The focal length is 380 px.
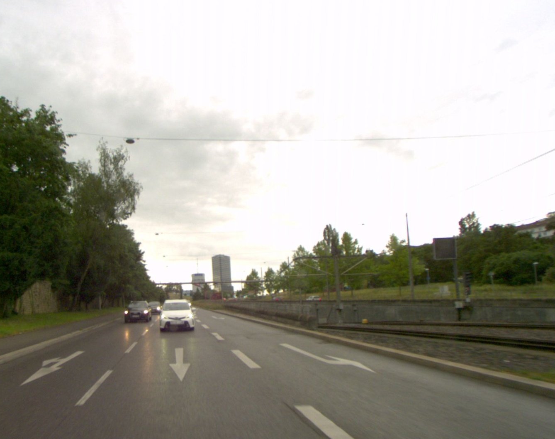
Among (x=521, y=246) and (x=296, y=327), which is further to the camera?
(x=521, y=246)

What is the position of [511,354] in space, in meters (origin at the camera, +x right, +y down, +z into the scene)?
(6.39, 3.94, 12.27)

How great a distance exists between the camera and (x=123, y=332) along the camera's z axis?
17356 mm

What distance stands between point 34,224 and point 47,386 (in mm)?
15598

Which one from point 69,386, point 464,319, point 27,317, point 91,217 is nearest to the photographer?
point 69,386

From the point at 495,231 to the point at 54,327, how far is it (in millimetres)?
79129

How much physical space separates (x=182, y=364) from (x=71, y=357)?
3.82m

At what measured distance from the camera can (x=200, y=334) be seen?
1585cm

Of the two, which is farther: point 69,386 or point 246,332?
point 246,332

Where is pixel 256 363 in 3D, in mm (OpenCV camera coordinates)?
(-510, 3538, 9157)

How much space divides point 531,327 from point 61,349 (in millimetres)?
23046

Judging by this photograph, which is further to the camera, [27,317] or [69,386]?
[27,317]

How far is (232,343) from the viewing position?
1307 centimetres

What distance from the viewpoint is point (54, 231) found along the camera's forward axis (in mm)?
25611

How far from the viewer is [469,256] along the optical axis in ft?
305

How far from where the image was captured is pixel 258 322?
22605mm

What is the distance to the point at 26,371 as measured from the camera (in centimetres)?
758

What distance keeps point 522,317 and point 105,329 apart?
26.6 m

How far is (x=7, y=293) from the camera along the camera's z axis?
18090 millimetres

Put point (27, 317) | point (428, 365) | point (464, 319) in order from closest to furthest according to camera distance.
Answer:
point (428, 365) → point (27, 317) → point (464, 319)

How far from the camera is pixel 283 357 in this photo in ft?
33.3

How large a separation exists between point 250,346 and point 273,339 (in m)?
2.02

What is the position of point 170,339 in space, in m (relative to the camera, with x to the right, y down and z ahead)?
(-4.35, 4.79, 14.42)
